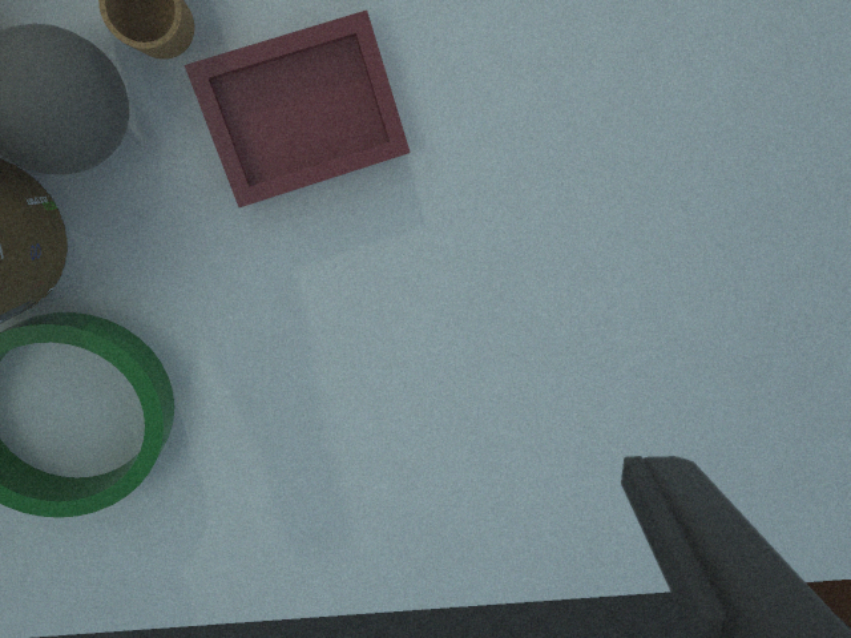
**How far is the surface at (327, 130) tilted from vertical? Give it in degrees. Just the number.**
90

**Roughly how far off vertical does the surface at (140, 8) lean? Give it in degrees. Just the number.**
89

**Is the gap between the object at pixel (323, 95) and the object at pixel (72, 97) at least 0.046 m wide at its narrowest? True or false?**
false

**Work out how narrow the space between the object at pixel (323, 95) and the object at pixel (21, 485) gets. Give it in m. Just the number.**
0.081

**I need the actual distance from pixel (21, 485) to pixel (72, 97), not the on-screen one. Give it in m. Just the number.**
0.181

